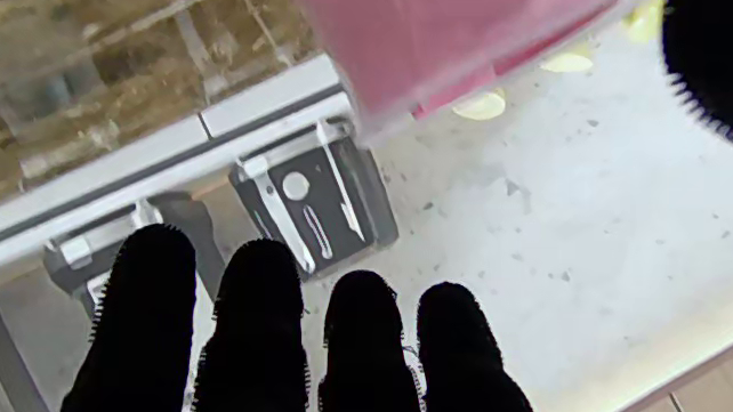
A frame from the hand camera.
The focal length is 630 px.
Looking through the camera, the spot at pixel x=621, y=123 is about 515 mm away.
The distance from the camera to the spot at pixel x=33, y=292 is 516 mm.
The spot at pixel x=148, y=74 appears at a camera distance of 290 mm.
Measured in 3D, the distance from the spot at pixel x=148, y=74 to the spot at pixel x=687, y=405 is 484 mm.
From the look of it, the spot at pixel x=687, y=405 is 512 mm from the camera.
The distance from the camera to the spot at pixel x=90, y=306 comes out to 520 mm.
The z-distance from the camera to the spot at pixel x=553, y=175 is 515 mm.
